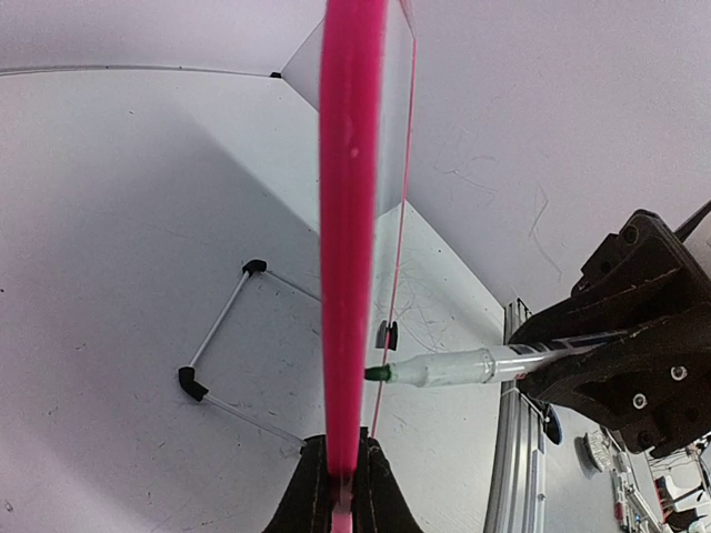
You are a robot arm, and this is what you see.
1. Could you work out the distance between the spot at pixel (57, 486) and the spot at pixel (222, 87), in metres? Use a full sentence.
The straight-line distance between the spot at pixel (57, 486) and the spot at pixel (222, 87) is 0.588 m.
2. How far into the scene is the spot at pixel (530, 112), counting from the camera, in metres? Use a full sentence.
The distance from the camera to the spot at pixel (530, 112) is 0.645 m.
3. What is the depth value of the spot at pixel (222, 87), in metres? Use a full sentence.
In this image, the depth of the spot at pixel (222, 87) is roughly 0.558 m.
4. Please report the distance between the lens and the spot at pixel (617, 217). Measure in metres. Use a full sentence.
Measured from the camera, the spot at pixel (617, 217) is 0.633 m away.
